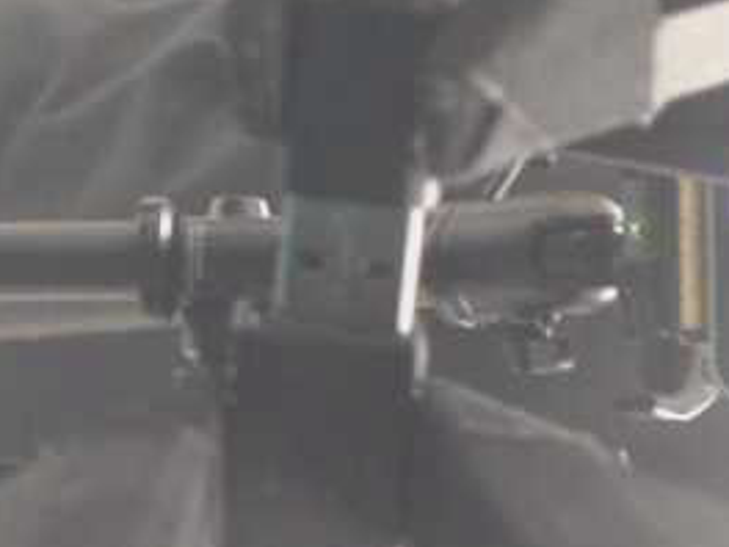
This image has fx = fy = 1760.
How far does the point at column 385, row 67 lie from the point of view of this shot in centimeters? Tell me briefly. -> It's about 15.2 centimeters away.
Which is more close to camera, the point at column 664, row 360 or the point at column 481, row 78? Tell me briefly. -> The point at column 481, row 78, I think.
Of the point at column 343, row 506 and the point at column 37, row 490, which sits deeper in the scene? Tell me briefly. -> Probably the point at column 343, row 506.
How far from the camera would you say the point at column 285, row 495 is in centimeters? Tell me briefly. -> About 16.0 centimeters.
